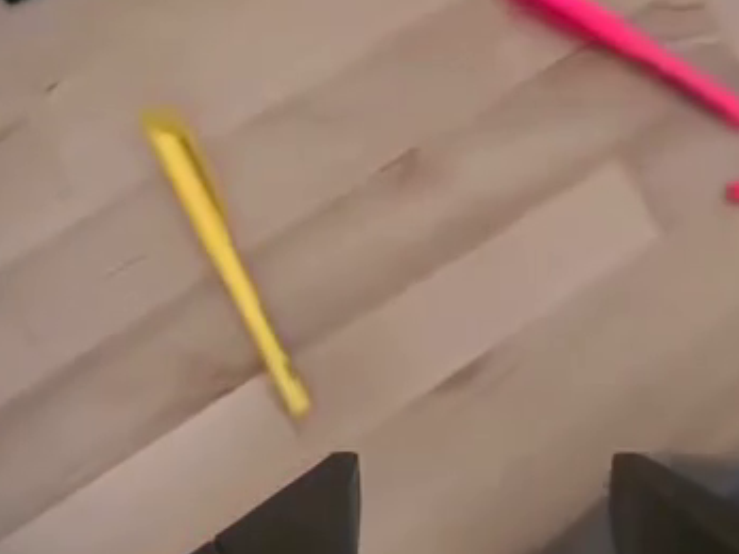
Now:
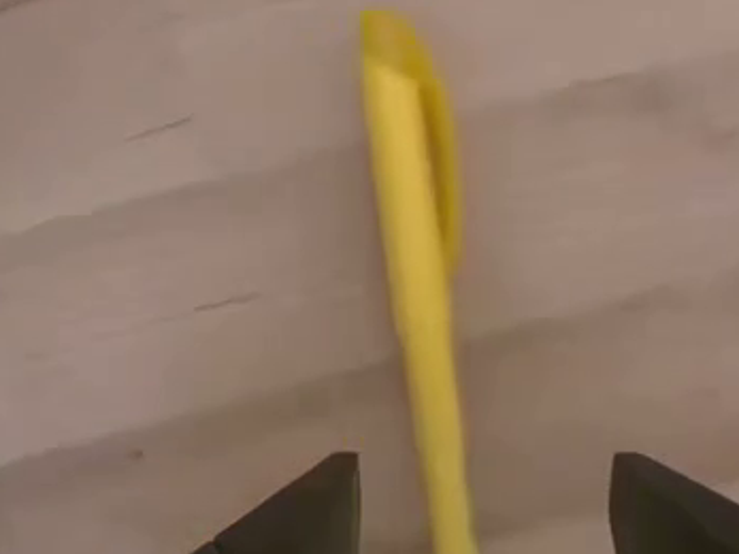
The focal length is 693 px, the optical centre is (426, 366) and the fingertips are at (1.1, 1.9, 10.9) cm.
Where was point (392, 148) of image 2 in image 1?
[173, 167]
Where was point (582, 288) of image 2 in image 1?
[297, 208]
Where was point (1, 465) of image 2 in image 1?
[32, 383]
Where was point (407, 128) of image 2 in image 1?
[180, 160]
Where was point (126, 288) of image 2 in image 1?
[65, 276]
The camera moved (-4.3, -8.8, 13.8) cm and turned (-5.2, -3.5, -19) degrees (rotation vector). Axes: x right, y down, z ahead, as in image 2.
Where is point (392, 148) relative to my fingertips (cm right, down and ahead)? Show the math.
In image 1: (173, 167)
Lens distortion: small
Corrected for the turn = (173, 167) rotated by (5.2, 3.5, 19) degrees = (301, 35)
Shift in y = 35 − 148 = -113 px
Pixels from centre = 35 − 366 = -331 px
Depth = (focal length × move down − pixels from centre × move ahead) ÷ shift = (693 × (-8.8) − (-331) × 13.8) ÷ (-113) = (-6098.4 − (-4567.8)) ÷ (-113) = -1530.6 ÷ (-113) = 13.5 cm
Right of the camera = (x − centre x) × depth ÷ focal length = (392 − 426) × 13.5 ÷ 693 = -0.7 cm
Down from the camera = (y − centre y) × depth ÷ focal length = (148 − 366) × 13.5 ÷ 693 = -4.2 cm
From the fingertips = (right, down, depth) − fingertips = (-0.7, -4.2, 13.5) − (1.1, 1.9, 10.9) = (-1.8, -6.1, 2.6) cm
Between the fingers? no
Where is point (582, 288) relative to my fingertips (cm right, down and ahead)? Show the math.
In image 1: (297, 208)
Lens distortion: small
Corrected for the turn = (297, 208) rotated by (5.2, 3.5, 19) degrees = (407, 115)
Shift in x = 407 − 582 = -175 px
Pixels from centre = 407 − 426 = -19 px
Depth = (focal length × move right − pixels from centre × move ahead) ÷ shift = (693 × (-4.3) − (-19) × 13.8) ÷ (-175) = (-2979.9 − (-262.2)) ÷ (-175) = -2717.7 ÷ (-175) = 15.5 cm
Right of the camera = (x − centre x) × depth ÷ focal length = (582 − 426) × 15.5 ÷ 693 = 3.5 cm
Down from the camera = (y − centre y) × depth ÷ focal length = (288 − 366) × 15.5 ÷ 693 = -1.7 cm
From the fingertips = (right, down, depth) − fingertips = (3.5, -1.7, 15.5) − (1.1, 1.9, 10.9) = (2.4, -3.6, 4.6) cm
Between the fingers? no
